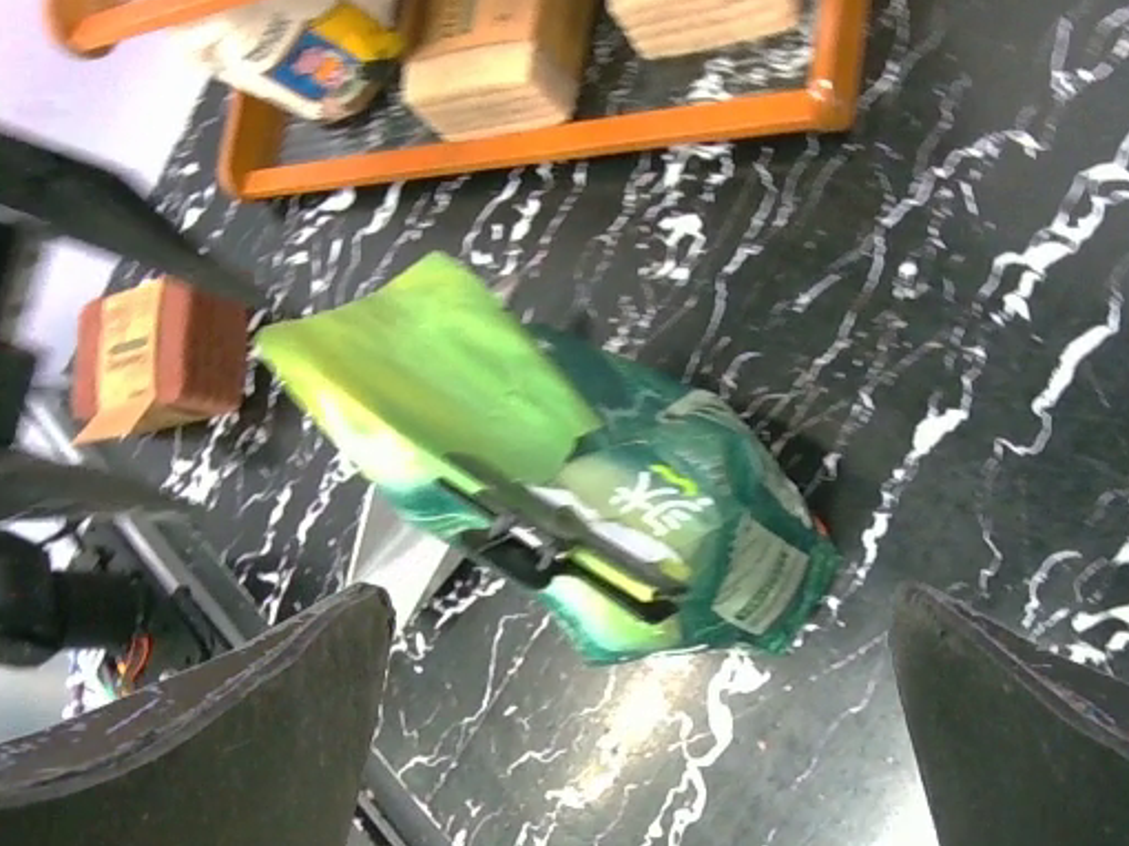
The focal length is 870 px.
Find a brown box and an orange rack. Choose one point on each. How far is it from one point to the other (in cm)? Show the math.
Brown box: at (160, 359), depth ≈ 64.5 cm
Orange rack: at (257, 167), depth ≈ 68.2 cm
Gap in the image plane ≈ 16.8 cm
Depth gap = 68.2 − 64.5 = 3.7 cm
Distance = √(gap in the image plane² + depth gap²) = √(16.8² + 3.7²) = 17.2 cm
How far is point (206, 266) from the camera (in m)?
0.308
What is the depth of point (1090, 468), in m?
0.388
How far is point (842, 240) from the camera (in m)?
0.459
